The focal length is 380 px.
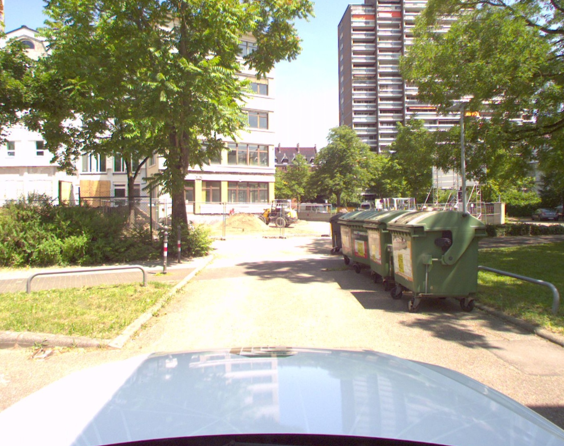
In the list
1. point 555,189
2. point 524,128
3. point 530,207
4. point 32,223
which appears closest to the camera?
point 32,223

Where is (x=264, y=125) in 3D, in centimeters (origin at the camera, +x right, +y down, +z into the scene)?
(-227, -1150, 4488)

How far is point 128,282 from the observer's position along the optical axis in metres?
7.69

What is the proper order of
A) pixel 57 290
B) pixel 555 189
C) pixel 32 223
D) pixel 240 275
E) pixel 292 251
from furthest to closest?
pixel 555 189 → pixel 292 251 → pixel 32 223 → pixel 240 275 → pixel 57 290

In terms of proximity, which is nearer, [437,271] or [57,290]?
[437,271]

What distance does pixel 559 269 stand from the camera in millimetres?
8685

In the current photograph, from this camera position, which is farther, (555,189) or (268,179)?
(555,189)

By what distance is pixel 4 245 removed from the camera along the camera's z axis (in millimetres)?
9319

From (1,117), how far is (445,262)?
1187 cm

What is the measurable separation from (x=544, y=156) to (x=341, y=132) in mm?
35158

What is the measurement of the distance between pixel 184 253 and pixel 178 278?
3615mm

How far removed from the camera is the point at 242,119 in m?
9.86

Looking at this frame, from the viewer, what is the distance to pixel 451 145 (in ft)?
57.5

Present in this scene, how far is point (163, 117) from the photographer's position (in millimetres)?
9436

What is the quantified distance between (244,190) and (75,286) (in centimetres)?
3516

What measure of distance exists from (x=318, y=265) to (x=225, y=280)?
10.5ft

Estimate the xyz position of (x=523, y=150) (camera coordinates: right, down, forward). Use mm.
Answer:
(10728, -3262, 17854)

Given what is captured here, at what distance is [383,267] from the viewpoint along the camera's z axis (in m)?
7.18

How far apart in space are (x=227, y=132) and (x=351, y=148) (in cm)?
4430

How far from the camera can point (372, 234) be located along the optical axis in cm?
781

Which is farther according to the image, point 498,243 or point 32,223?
point 498,243

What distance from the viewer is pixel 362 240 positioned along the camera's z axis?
347 inches

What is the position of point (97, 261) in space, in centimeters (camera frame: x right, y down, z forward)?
(-521, 105, 1045)
